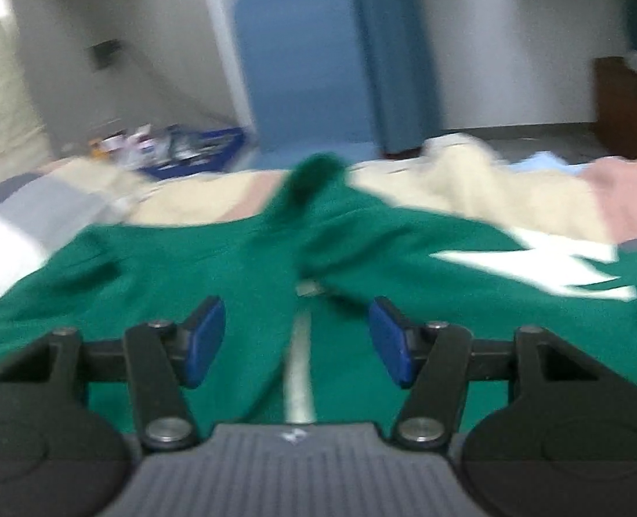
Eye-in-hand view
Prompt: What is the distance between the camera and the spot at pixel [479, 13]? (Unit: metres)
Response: 1.795 m

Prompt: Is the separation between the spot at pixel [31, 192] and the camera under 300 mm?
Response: No

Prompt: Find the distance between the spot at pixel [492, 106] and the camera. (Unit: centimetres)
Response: 207.1 cm

